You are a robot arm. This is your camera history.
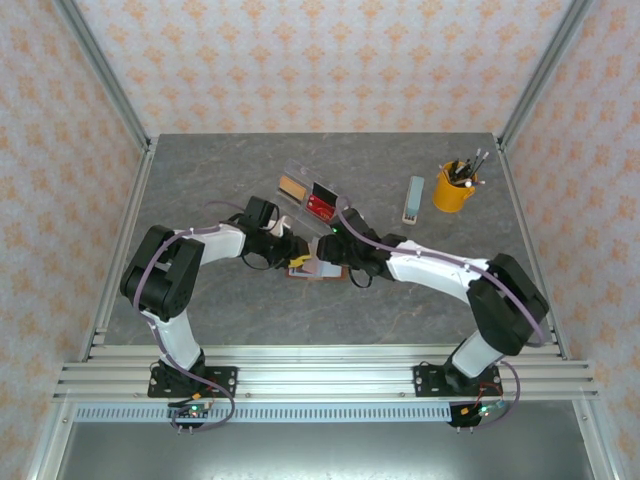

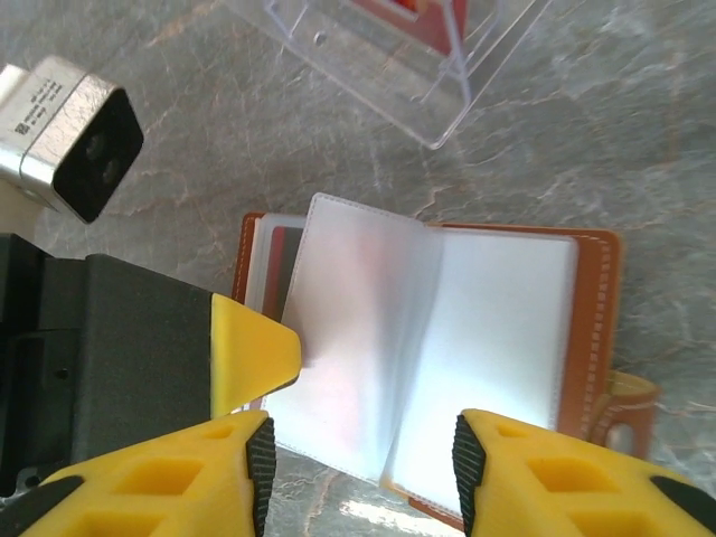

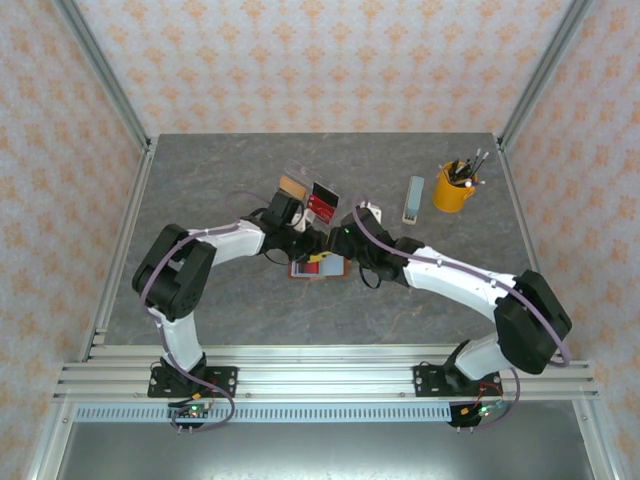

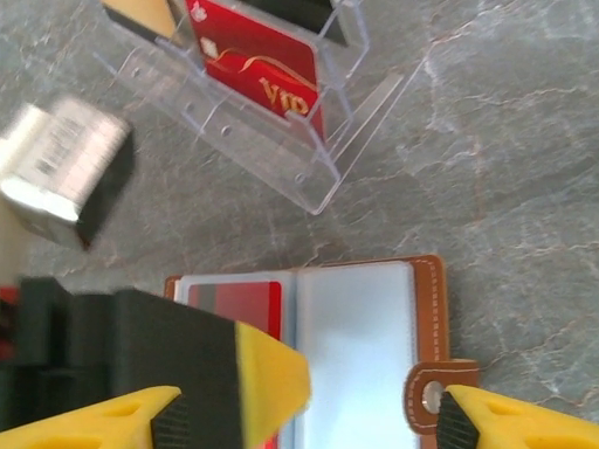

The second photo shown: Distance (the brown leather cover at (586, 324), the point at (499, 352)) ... 0.029m
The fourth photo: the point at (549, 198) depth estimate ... 0.188m
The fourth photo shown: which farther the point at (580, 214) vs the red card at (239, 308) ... The red card at (239, 308)
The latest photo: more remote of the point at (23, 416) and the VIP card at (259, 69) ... The VIP card at (259, 69)
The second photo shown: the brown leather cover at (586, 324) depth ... 0.139m
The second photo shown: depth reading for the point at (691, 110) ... 0.137m
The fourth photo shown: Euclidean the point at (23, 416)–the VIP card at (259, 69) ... 0.158m
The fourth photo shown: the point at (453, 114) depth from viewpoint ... 0.215m
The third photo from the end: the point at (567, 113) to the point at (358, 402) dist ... 0.130m
